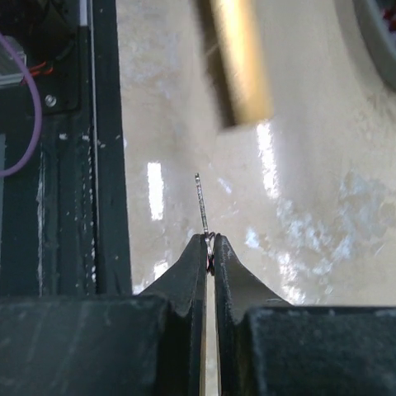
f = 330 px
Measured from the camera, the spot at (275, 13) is 0.429 m away.
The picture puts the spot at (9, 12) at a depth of 0.344 m.
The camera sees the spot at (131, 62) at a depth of 0.436 m.
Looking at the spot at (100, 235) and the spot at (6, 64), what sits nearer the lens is the spot at (100, 235).
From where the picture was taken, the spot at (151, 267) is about 0.368 m away.
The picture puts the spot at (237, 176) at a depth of 0.382 m.
